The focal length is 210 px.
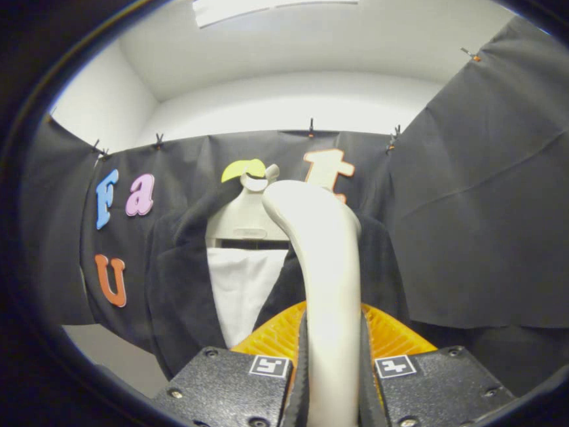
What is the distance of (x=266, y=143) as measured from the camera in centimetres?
84.4

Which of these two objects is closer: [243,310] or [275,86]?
[243,310]

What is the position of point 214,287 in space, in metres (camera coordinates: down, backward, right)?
(0.109, -0.253, -0.099)

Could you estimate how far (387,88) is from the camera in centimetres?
96.5

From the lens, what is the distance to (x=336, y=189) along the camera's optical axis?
0.748 m

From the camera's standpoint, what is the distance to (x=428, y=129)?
0.485 meters

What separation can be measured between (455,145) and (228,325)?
2.053 feet

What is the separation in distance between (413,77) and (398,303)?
162.9 centimetres

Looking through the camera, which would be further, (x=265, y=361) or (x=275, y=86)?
(x=275, y=86)

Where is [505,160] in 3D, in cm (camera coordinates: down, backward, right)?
(-12.5, -21.4, 39.8)

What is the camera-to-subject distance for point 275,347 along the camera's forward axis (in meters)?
0.084

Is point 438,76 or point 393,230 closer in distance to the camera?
point 393,230

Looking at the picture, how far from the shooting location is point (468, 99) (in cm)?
28.7

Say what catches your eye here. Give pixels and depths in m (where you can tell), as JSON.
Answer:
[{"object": "white panel", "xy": [241, 289], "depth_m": 0.248}, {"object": "garment steamer", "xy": [323, 266], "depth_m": 0.115}, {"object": "pale mannequin hanger", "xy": [244, 217]}, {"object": "dark jacket", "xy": [181, 286], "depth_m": 0.231}]

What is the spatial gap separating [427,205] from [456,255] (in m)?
0.198

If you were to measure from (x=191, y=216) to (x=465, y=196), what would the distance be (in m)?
0.534

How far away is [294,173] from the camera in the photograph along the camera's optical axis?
0.792 m

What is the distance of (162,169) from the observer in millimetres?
854
